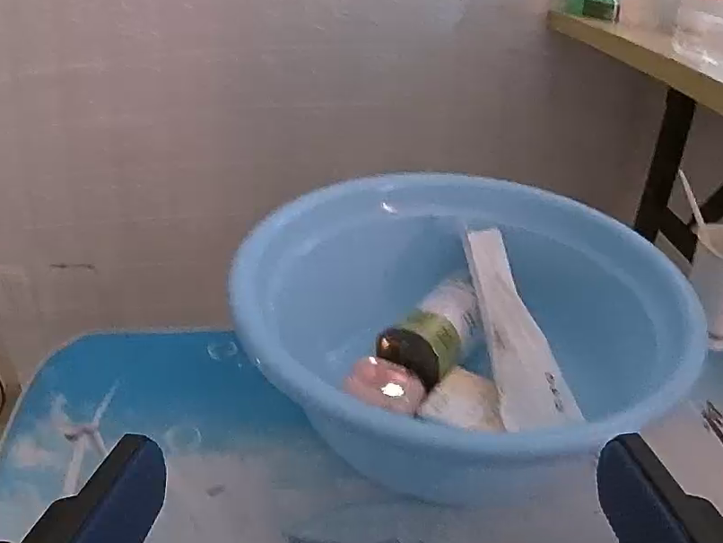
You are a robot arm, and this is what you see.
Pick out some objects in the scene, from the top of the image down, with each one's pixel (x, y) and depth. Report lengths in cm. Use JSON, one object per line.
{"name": "blue plastic basin", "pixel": [313, 285], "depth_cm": 33.8}
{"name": "dark bottle", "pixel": [436, 336], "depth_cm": 31.8}
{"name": "pink round container", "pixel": [389, 386], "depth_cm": 30.5}
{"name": "white paper packet", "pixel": [534, 392], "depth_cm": 28.7}

